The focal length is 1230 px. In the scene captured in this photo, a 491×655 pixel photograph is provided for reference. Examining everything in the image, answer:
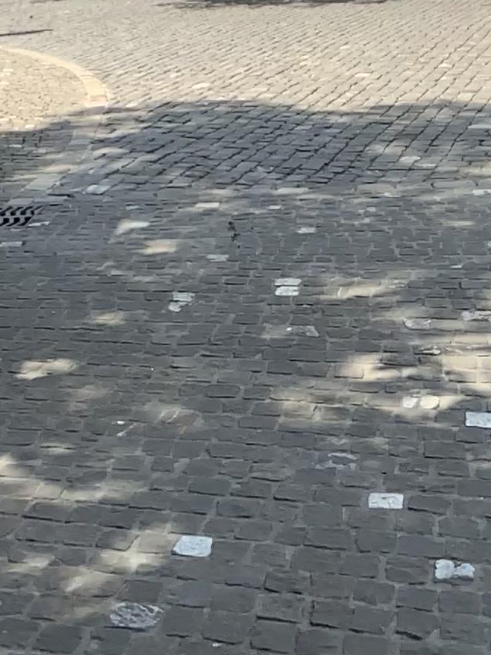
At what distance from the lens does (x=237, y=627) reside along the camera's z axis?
255cm

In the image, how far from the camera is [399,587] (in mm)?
2700

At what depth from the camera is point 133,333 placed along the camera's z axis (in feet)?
14.1

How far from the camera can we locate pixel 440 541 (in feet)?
9.49

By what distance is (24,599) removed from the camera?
265 centimetres

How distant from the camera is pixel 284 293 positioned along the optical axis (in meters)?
4.68

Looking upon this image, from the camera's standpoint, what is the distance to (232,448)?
3.40 metres

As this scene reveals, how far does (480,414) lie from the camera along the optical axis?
3.61 m

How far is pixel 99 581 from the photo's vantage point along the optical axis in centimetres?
272
